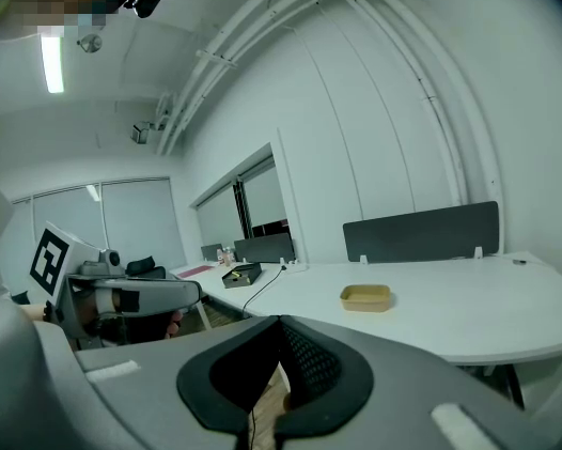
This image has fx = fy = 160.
depth of point x=211, y=308
(a) 0.89 m
(b) 2.17 m
(c) 3.39 m
(d) 1.39 m
b
which of point x=261, y=135 and point x=392, y=237 does the camera see from farther away
(a) point x=392, y=237
(b) point x=261, y=135
b
What is the direct line distance between point x=211, y=308 and point x=299, y=118?
(a) 5.34 m
(b) 1.30 m
(c) 2.64 m
c
How far do you reckon point x=277, y=144 is from point x=291, y=192?
(a) 0.42 m
(b) 1.24 m
(c) 0.25 m
(d) 0.72 m
a
From the viewpoint of this shot, is point x=291, y=192 under 0.6 m away?
(a) Yes
(b) No
b
